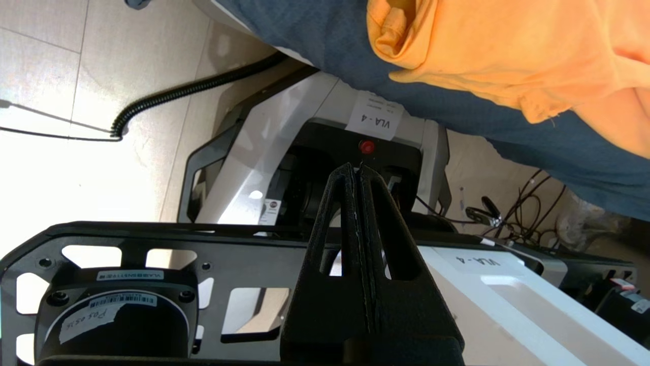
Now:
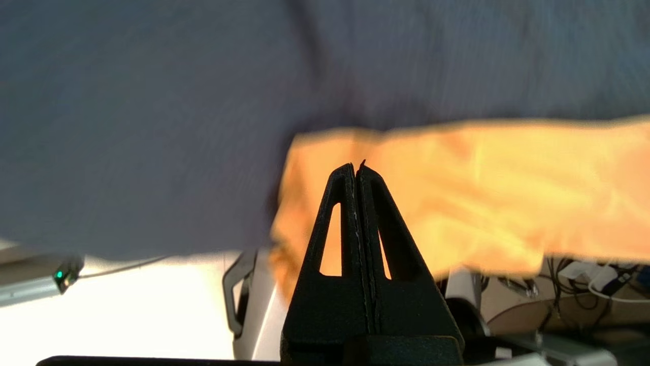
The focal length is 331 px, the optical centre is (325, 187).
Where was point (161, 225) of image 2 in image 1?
out of view
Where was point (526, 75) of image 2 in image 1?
out of view
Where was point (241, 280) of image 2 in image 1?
[208, 169]
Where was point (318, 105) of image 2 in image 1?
out of view
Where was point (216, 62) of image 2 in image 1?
out of view
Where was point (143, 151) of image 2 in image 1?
out of view
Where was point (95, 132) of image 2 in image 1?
out of view
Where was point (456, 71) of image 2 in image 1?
out of view
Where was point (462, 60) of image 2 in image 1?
out of view
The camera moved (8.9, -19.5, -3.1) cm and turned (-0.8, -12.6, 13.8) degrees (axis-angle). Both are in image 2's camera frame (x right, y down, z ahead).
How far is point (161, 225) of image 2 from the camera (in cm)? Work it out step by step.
In image 1: out of view, so can't triangulate
Depth ≈ 17.3 cm
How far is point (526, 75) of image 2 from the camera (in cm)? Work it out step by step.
In image 1: out of view, so can't triangulate
Depth ≈ 19.2 cm
